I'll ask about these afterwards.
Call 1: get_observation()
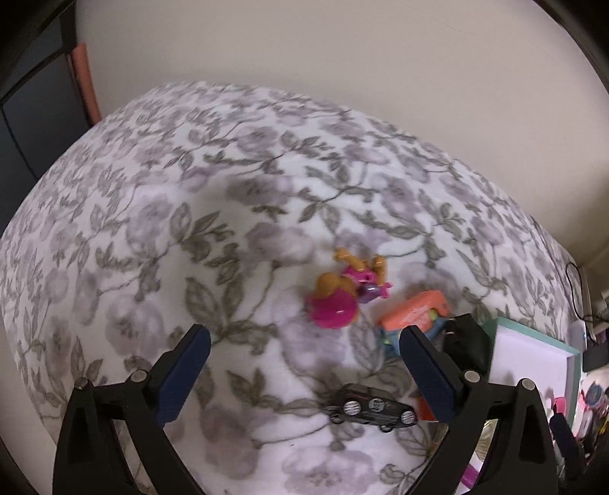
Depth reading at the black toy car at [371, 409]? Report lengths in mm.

Roughly 126 mm from the viewpoint.

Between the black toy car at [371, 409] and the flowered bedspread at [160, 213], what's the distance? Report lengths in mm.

Best guess: 265 mm.

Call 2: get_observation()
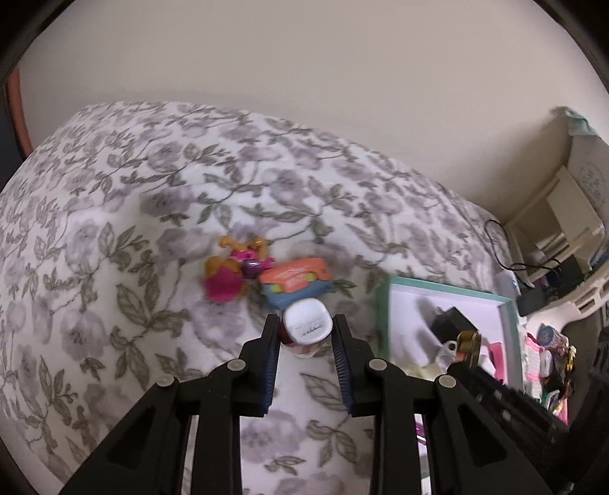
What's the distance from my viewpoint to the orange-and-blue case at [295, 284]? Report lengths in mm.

218 mm.

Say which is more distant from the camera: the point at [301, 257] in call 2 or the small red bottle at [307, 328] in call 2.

The point at [301, 257] in call 2 is more distant.

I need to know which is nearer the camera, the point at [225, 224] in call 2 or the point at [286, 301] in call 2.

The nearer one is the point at [286, 301] in call 2.

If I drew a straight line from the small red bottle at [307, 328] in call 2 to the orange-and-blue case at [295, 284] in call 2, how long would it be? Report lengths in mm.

About 111 mm apart.

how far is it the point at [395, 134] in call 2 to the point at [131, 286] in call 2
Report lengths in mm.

Estimated: 499 mm.

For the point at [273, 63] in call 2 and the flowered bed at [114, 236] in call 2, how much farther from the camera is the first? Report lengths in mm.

110 mm more distance.

